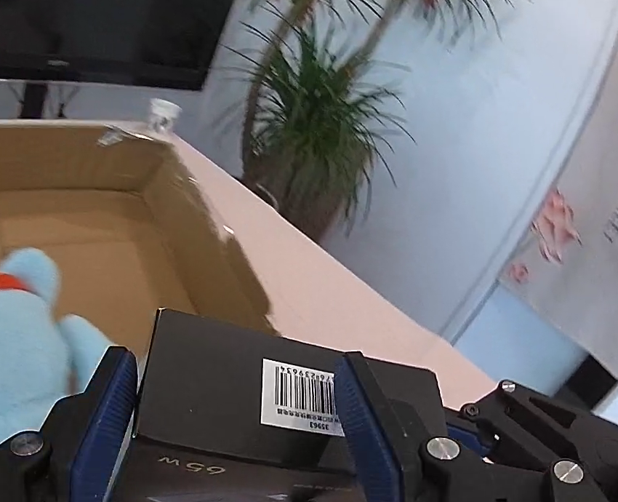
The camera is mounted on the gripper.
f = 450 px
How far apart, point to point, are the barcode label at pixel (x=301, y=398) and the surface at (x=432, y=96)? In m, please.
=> That's roughly 1.635 m.
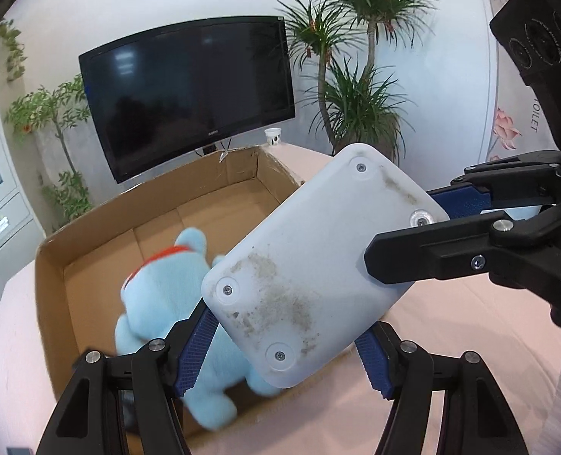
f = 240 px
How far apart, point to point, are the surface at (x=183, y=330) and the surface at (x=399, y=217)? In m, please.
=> That's roughly 0.099 m.
